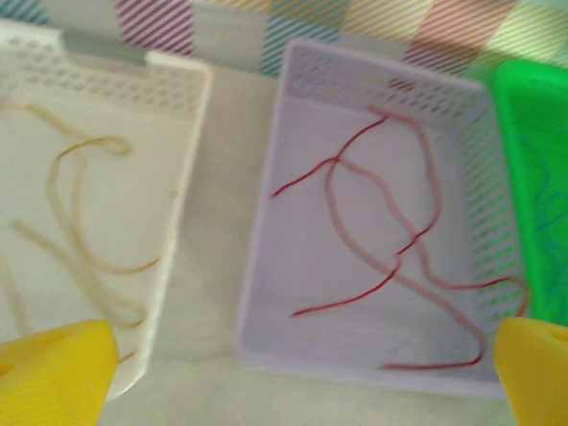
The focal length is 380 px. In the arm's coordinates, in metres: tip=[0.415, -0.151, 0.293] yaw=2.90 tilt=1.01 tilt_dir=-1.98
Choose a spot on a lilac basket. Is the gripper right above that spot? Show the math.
Lilac basket: at (298, 264)
Where the gripper would land: (221, 395)
Error right in the picture ≈ 0.065 m
Error up in the picture ≈ 0.119 m
Picture right, in the arm's axes = (cos(yaw), sin(yaw)) = (cos(2.90), sin(2.90)) = (-0.971, 0.239)
Picture up, in the arm's axes = (-sin(yaw), cos(yaw)) = (-0.239, -0.971)
Move = error right × picture right + error up × picture up = 0.065 × (-0.971, 0.239) + 0.119 × (-0.239, -0.971) = (-0.092, -0.100) m
Target = tip + move = (0.415, -0.151) + (-0.092, -0.100) = (0.323, -0.251) m
Distance to move = √((-0.092)² + (-0.100)²) = 0.136 m
Lined up (within 0.02 m)? 0.136 ≥ 0.02, so no
